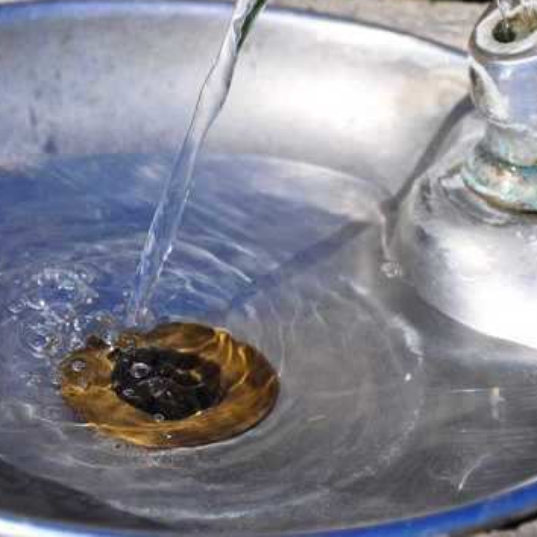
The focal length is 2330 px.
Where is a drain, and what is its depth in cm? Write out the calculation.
Pixel: (170, 386)
Opposite edges: (61, 386), (278, 387)
Size in pixels = √((278 - 61)² + (387 - 386)²) = 217 px
Physical size ≈ 6.5 cm
Distance from the camera = focal length × physical size / size in pixels = 2330 × 6.5 / 217 = 69.8 cm
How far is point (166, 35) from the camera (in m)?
0.806
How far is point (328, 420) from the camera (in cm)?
68.3
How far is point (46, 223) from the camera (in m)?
0.761
